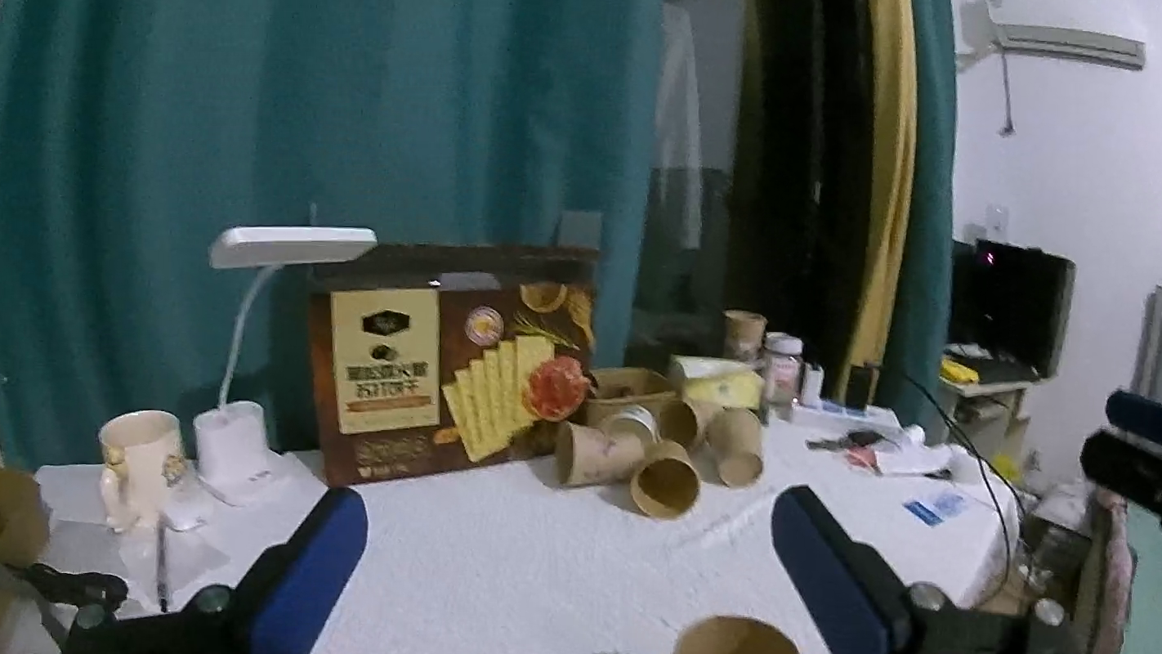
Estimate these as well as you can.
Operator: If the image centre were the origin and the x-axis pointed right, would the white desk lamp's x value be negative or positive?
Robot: Negative
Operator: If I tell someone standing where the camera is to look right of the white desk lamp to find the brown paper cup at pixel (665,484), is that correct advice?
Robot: Yes
